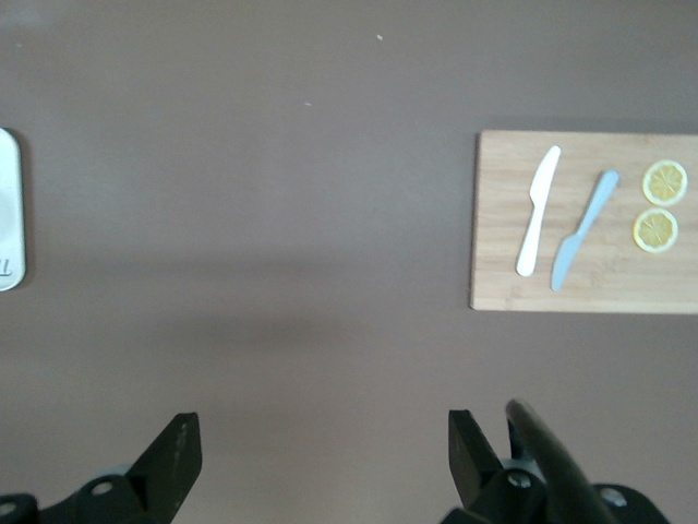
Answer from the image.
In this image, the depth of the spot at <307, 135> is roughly 56.0 cm.
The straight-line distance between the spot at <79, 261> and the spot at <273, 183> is 29.0 cm.
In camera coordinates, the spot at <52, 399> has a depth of 59.7 cm.
